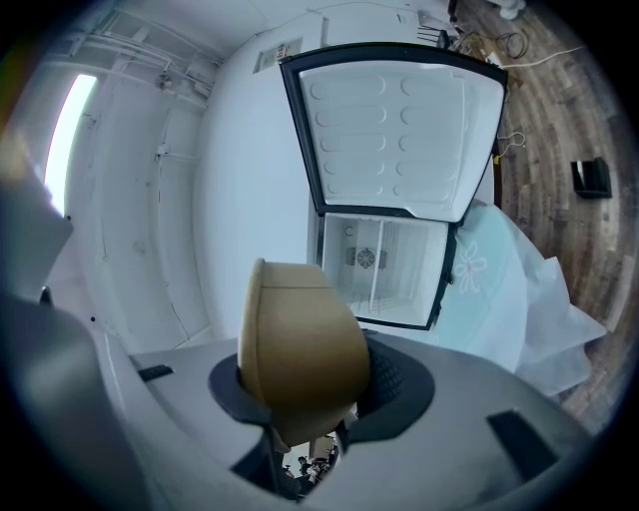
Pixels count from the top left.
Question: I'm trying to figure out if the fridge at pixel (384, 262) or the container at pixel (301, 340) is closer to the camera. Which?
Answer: The container

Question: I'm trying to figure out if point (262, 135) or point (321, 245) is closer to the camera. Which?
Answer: Point (321, 245)

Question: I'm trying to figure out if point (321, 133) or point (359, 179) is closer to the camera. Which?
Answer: Point (321, 133)

